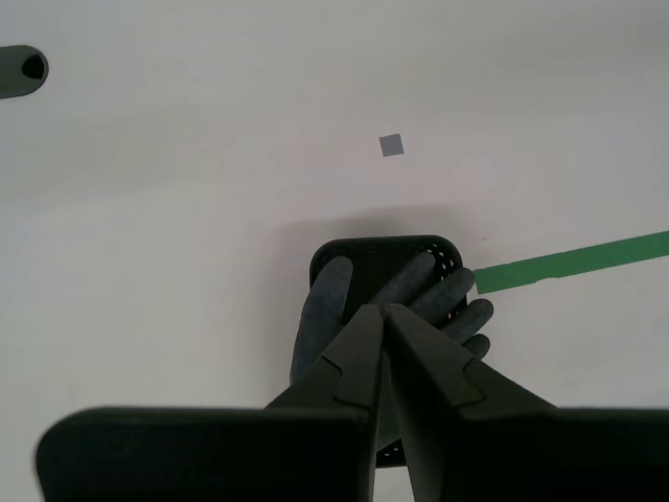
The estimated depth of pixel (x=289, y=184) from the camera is 40.8 cm.
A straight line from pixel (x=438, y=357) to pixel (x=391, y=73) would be 42.6 cm long.
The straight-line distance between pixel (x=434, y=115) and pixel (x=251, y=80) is 19.6 cm.
